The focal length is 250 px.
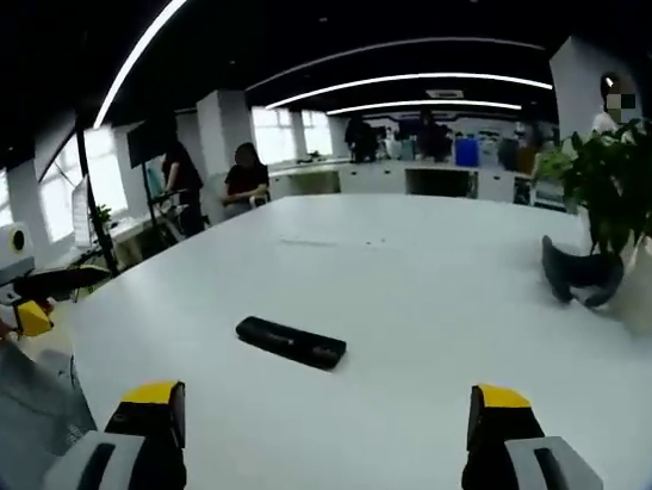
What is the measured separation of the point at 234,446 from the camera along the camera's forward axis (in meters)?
0.16

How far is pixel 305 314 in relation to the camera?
0.35 m

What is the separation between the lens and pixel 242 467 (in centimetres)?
14.2

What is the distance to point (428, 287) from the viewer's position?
372 millimetres

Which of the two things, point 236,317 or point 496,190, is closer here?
point 236,317

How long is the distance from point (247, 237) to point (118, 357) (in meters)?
0.52

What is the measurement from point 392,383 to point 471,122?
5448 millimetres

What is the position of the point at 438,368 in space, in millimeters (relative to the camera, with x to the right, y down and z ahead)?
(120, 129, 224)

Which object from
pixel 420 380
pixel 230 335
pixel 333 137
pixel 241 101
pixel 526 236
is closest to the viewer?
pixel 420 380

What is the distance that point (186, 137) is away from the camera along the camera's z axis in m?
3.50

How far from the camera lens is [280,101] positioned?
4251 mm

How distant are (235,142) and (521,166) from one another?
3800mm

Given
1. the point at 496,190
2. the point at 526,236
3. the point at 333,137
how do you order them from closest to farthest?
the point at 526,236 → the point at 496,190 → the point at 333,137

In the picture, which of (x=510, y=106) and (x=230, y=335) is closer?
(x=230, y=335)

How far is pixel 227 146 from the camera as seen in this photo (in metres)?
3.31

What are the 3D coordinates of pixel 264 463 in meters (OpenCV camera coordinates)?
(-0.053, 0.183, 0.148)

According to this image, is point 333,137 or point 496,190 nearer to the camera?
point 496,190

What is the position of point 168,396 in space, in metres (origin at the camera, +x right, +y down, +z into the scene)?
(-0.060, 0.056, 0.069)

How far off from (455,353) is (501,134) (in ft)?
17.86

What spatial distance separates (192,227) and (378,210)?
199.0 cm

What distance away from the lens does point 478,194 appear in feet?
6.97

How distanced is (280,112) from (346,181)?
9.847 feet

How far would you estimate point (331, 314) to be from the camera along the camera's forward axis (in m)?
0.34
